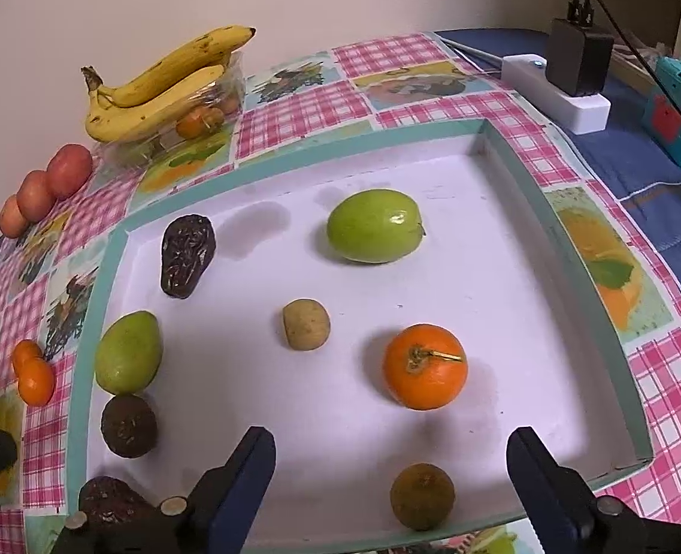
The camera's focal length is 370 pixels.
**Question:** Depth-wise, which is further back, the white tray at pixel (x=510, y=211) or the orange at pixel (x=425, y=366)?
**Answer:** The white tray is farther.

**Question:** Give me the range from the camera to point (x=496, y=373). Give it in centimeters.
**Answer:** Somewhere near 15.3 cm.

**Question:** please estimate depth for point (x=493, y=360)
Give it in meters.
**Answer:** Roughly 0.157 m.

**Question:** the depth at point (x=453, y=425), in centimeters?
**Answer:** Point (x=453, y=425) sits about 14.5 cm away.

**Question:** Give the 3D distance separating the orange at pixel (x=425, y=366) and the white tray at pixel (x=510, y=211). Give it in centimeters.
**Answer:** Just about 12.6 cm.

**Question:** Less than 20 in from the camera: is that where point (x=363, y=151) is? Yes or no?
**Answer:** yes

